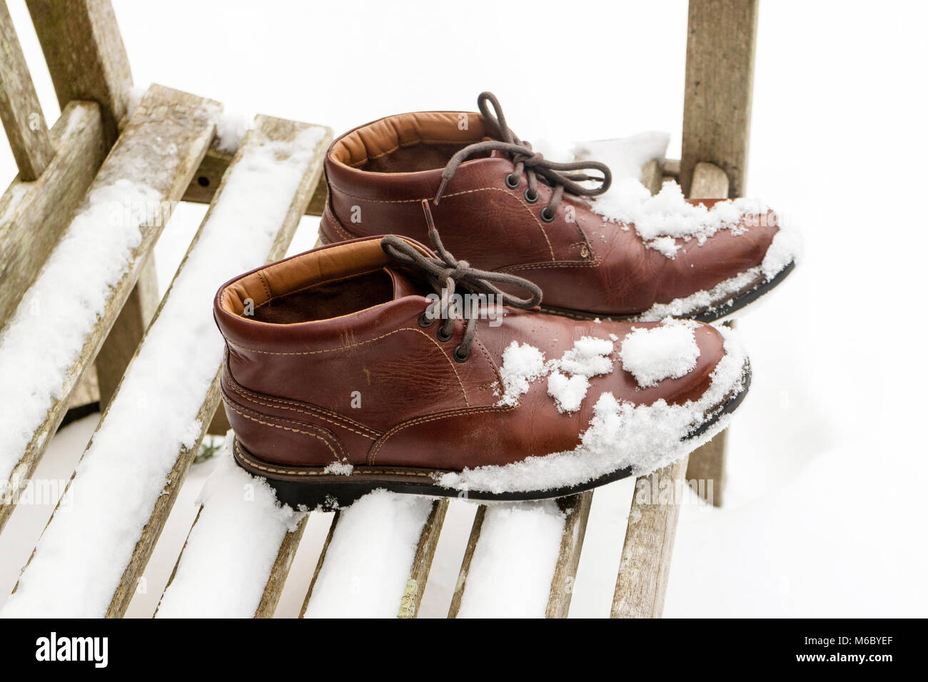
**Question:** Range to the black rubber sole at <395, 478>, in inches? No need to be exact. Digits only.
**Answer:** 24

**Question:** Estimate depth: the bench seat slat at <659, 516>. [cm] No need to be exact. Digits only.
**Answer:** 63

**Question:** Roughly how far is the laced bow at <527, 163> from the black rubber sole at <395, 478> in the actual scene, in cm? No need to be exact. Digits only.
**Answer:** 21

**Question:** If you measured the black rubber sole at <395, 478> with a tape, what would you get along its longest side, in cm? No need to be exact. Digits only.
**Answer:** 28

